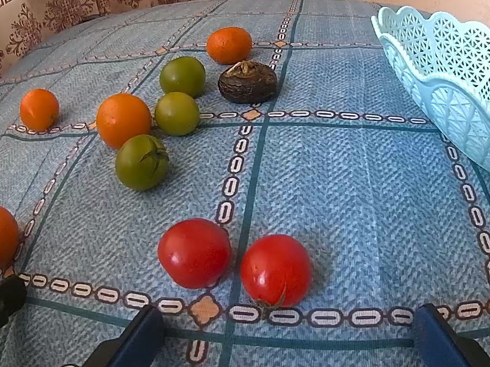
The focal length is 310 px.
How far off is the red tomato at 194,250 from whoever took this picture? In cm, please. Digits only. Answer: 10.8
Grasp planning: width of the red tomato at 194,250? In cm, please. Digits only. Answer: 2.7
